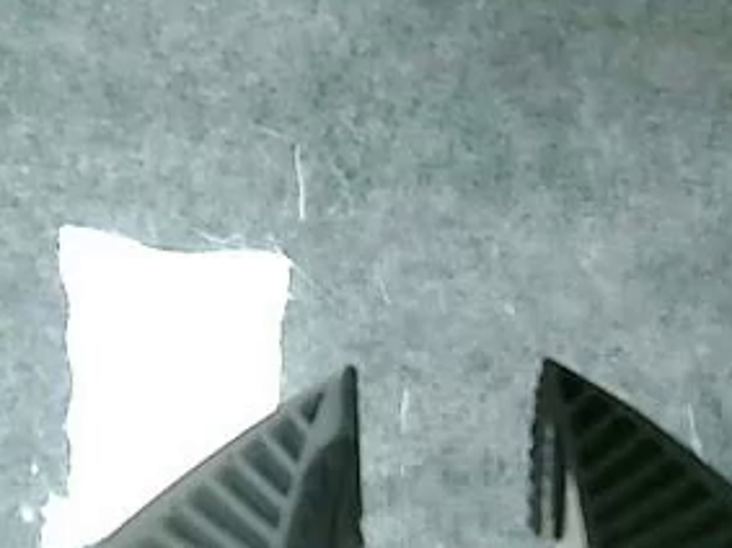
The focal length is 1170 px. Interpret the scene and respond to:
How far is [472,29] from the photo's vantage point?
0.166 meters

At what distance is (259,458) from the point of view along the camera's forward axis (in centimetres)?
11.4

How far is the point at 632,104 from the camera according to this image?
0.168 m

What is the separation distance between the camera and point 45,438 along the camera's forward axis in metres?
0.190

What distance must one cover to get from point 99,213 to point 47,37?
0.027 m

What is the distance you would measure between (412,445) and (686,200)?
0.058 m

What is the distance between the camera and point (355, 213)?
0.576 feet

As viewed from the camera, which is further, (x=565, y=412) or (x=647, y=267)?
(x=647, y=267)

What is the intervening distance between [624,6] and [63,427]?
0.354ft

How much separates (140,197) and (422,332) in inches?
1.86

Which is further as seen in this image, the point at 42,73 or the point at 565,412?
the point at 42,73

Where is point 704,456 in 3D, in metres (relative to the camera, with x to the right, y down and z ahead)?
(0.054, 0.029, 0.184)

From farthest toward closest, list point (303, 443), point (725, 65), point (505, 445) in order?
point (505, 445) > point (725, 65) > point (303, 443)

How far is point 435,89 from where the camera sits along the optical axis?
16.9 cm

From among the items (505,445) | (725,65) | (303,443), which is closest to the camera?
(303,443)

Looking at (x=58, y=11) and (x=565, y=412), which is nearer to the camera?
(x=565, y=412)

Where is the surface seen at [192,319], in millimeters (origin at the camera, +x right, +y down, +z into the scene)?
(-27, 7, 182)

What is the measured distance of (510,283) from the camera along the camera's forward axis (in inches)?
6.97

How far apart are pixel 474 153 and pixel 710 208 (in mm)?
36

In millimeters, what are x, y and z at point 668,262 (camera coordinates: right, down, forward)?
(46, -2, 174)

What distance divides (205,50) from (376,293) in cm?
4.4

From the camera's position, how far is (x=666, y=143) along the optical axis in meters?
0.169

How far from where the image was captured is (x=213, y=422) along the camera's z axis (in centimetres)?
18.8
